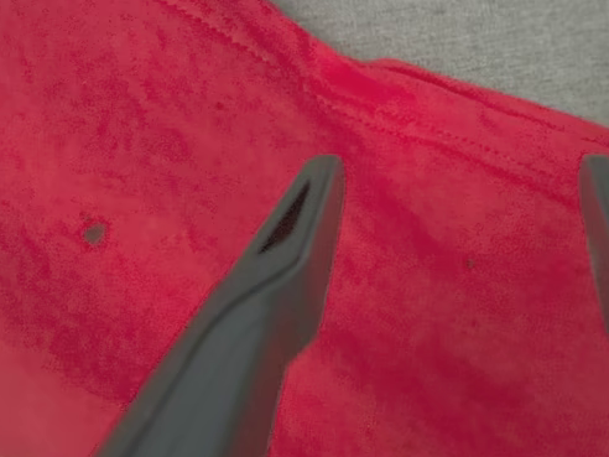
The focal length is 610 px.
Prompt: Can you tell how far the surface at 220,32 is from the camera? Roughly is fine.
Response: 7 inches.

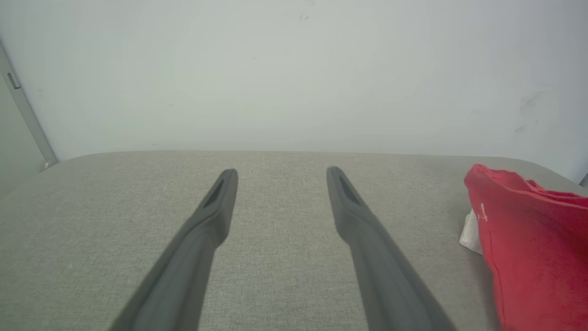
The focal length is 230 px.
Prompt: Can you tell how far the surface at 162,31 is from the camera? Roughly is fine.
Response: 18 inches.

